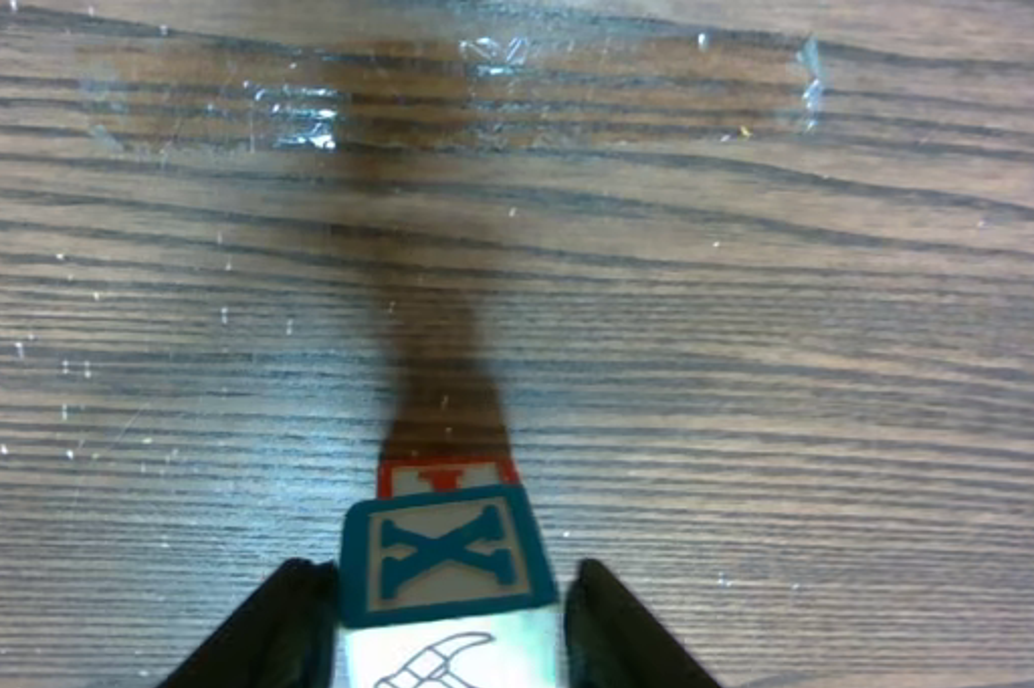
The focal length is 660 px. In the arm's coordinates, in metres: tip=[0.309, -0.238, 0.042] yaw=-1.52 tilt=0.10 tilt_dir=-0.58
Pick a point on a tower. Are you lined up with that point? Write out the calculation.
Tower: at (447, 555)
Spot straight below the gripper: (421, 597)
Offset right in the picture ~ 0.004 m
Offset up in the picture ~ 0.005 m
Picture right, in the arm's axes = (cos(yaw), sin(yaw)) = (cos(-1.52), sin(-1.52)) = (0.051, -0.999)
Picture up, in the arm's axes = (-sin(yaw), cos(yaw)) = (0.999, 0.051)
Move = offset right * picture right + offset up * picture up = 0.004 * (0.051, -0.999) + 0.005 * (0.999, 0.051) = (0.005, -0.004) m
Target = tip + move = (0.309, -0.238) + (0.005, -0.004) = (0.314, -0.242) m
Length of the move = sqrt(0.005**2 + (-0.004)**2) = 0.006 m
Lined up (within 0.02 m)? 0.006 < 0.02, so yes
